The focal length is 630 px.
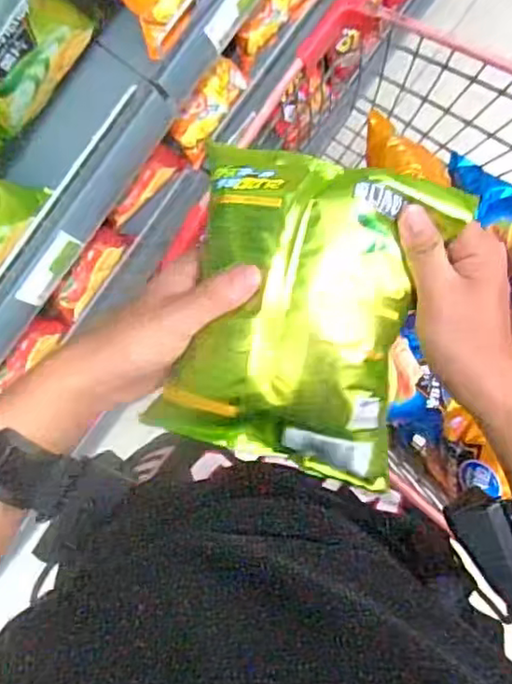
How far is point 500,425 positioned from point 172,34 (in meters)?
0.449

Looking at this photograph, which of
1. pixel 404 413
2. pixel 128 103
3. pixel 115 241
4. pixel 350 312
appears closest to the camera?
pixel 350 312

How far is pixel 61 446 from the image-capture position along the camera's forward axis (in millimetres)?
361

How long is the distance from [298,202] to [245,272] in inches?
1.89

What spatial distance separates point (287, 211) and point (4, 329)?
1.317ft

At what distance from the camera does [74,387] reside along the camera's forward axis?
364mm

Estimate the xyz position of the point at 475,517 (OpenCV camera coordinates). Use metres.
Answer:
(0.133, 0.107, 0.377)

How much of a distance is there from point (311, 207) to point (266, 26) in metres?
0.598

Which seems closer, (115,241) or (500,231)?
(500,231)

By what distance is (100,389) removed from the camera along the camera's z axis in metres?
0.372

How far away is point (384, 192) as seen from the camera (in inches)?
14.03

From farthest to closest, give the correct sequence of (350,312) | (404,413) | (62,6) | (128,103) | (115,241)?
(115,241) → (404,413) → (128,103) → (62,6) → (350,312)

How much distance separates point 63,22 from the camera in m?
0.536

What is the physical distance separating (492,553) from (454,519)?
29 mm

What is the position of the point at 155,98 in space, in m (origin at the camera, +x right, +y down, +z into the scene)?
(-0.097, -0.233, 0.610)

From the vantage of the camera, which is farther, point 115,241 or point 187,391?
point 115,241

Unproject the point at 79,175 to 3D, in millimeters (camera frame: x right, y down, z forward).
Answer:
(-168, -158, 602)

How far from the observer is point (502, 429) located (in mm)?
364

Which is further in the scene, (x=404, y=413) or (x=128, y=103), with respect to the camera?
(x=404, y=413)

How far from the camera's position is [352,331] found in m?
0.352

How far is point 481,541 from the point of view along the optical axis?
0.375 meters

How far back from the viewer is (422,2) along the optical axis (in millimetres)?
1216

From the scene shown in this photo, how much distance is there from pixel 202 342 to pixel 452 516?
0.188 m
